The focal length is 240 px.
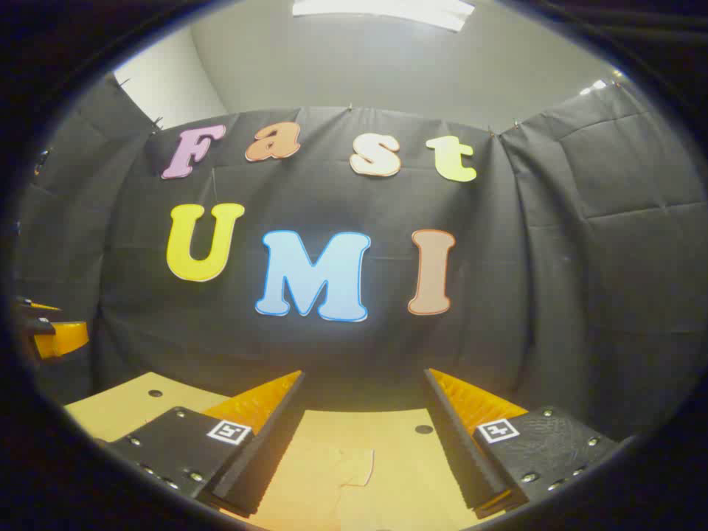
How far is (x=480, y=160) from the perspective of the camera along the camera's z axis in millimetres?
896

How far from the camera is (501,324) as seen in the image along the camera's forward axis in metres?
0.679

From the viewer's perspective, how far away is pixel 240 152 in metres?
0.839

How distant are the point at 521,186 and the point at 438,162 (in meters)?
0.405

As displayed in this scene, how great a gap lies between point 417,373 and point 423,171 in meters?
0.870

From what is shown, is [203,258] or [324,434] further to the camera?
[203,258]

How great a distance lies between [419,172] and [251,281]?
78.5 centimetres

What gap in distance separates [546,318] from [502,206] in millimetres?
537

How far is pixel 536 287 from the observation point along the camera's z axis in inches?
25.06

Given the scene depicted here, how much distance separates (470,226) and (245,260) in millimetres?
830

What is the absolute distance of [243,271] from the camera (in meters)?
0.722

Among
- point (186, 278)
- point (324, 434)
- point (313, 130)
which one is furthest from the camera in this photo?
point (313, 130)

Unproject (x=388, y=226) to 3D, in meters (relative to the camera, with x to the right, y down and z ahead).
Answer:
(0.117, -0.151, 0.792)

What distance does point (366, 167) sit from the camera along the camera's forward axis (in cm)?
86.2

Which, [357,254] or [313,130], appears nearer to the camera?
[357,254]

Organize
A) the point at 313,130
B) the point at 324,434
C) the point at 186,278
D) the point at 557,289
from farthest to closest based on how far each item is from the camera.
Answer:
1. the point at 313,130
2. the point at 186,278
3. the point at 557,289
4. the point at 324,434

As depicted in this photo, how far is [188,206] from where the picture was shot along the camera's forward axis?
29.01 inches

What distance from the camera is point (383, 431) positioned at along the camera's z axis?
52.4 centimetres

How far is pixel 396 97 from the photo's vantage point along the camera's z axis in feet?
3.213

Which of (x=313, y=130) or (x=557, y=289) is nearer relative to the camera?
(x=557, y=289)

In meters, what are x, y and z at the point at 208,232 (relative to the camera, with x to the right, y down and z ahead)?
(-0.540, -0.140, 0.743)

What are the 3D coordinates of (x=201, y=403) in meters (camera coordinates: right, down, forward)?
(-0.512, 0.504, 0.519)

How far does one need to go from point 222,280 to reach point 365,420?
0.703 meters
